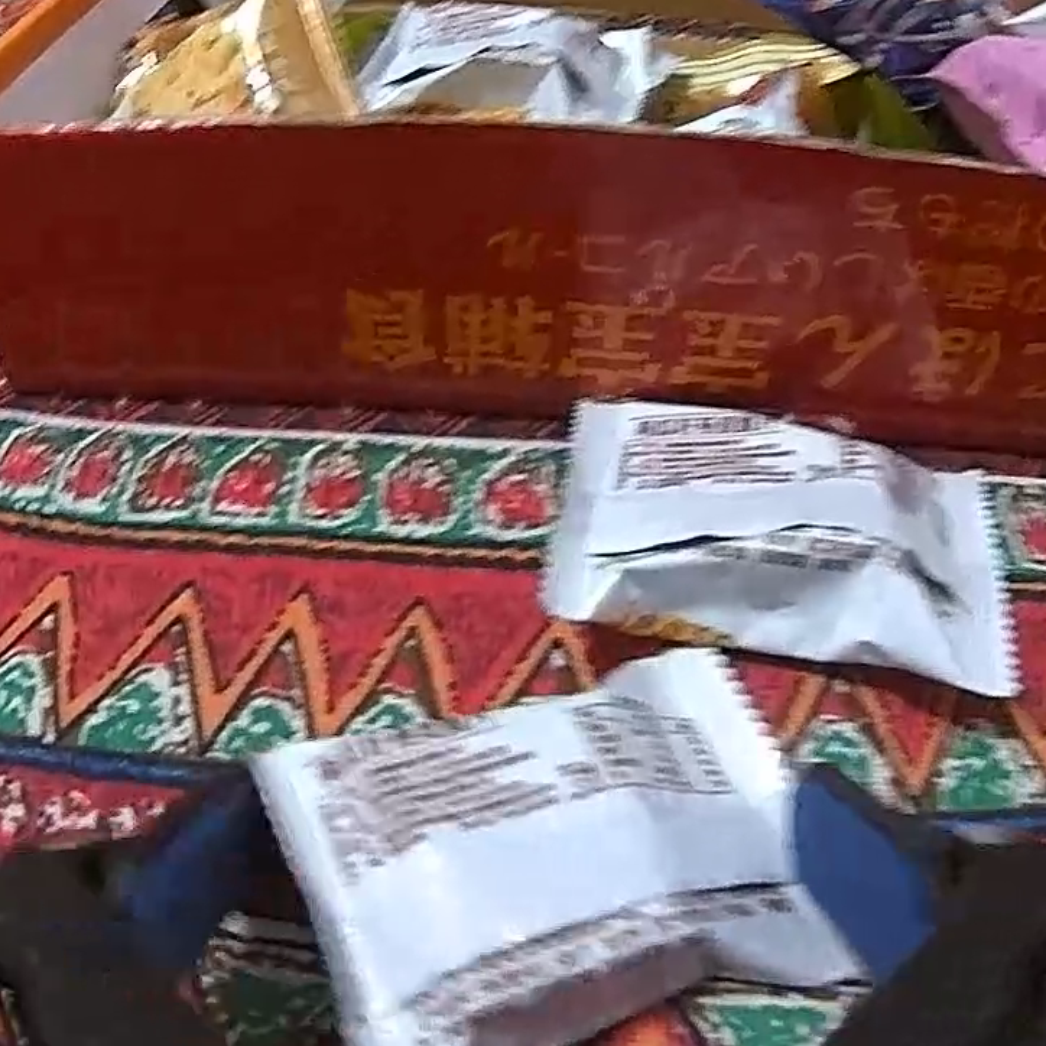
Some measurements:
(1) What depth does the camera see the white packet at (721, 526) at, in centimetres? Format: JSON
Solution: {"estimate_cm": 18.0}
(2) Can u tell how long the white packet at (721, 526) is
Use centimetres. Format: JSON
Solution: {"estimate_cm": 8.0}
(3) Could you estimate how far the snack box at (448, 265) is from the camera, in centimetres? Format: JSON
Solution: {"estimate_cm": 19.4}
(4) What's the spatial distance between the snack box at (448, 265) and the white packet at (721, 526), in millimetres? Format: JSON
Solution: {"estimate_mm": 69}
